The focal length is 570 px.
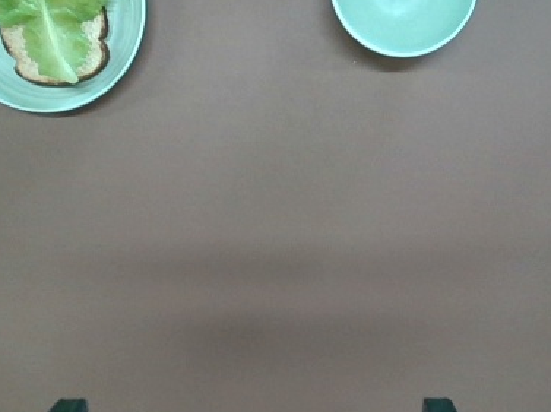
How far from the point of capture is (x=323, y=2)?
1.813 feet

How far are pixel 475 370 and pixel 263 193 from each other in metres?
0.29

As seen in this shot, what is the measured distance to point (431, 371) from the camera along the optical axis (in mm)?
591

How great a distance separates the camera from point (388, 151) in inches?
22.32

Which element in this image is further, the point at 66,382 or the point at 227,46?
the point at 66,382

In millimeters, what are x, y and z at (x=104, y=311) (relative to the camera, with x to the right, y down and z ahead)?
(-177, 110, 595)

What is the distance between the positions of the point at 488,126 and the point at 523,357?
0.24m

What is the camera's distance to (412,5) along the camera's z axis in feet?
1.79

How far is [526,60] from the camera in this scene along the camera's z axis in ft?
1.81

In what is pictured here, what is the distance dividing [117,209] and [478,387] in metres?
0.42

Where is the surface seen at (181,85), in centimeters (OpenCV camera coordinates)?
(-9.3, -12.0, 56.6)

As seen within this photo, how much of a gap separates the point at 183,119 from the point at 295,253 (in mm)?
177

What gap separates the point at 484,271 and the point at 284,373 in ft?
0.77

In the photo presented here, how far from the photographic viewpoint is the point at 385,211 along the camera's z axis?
0.57 m

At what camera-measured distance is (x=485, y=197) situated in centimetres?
56.9

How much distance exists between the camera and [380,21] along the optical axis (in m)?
0.55

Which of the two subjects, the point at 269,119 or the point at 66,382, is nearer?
the point at 269,119

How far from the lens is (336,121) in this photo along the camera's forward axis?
56.5cm

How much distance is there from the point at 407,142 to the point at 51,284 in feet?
1.29

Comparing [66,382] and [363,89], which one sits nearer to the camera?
[363,89]

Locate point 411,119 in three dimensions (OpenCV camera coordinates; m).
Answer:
(0.136, -0.087, 0.563)
